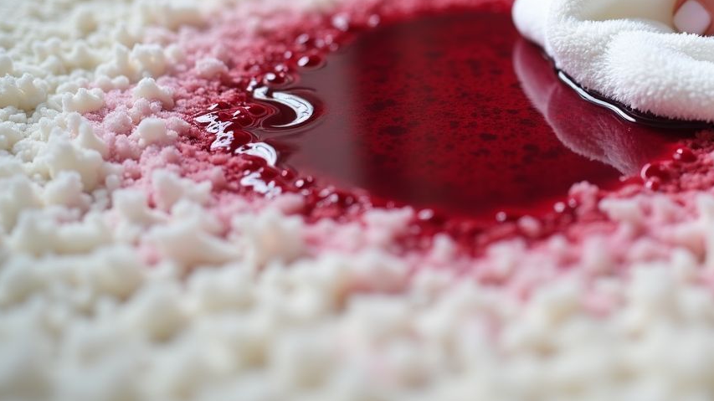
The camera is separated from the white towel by 41.8 centimetres.
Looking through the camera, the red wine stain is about 44.0 centimetres away.
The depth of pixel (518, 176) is 41.0 centimetres.
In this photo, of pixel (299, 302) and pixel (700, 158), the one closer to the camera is pixel (299, 302).
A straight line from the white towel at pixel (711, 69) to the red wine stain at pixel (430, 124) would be 9.9 centimetres long.
